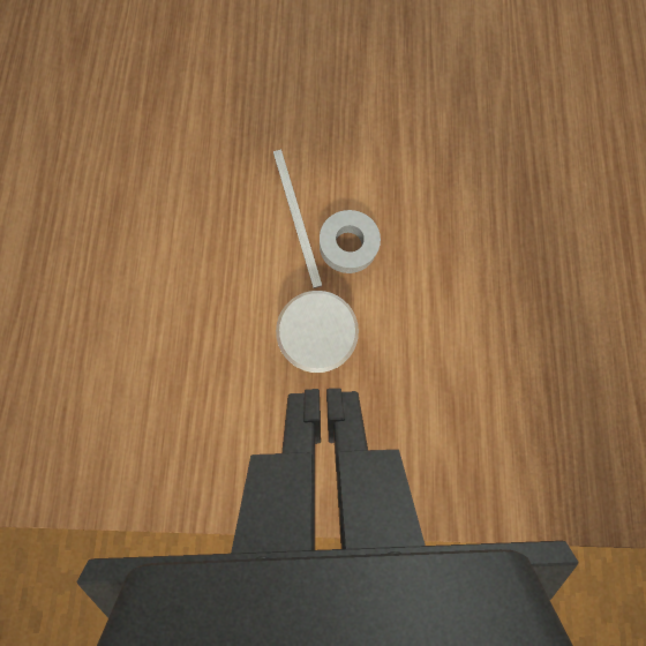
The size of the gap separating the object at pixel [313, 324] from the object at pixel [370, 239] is 3.5 cm.
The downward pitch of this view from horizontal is 80°.
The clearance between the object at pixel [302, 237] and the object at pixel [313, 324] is 1.1 cm.
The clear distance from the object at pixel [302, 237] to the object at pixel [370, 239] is 1.0 cm.
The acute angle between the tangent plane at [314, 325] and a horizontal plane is 0°.
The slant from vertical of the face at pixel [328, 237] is 90°.
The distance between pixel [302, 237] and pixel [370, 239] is 7.9 cm.
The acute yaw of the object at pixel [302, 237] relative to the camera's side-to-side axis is 74°.
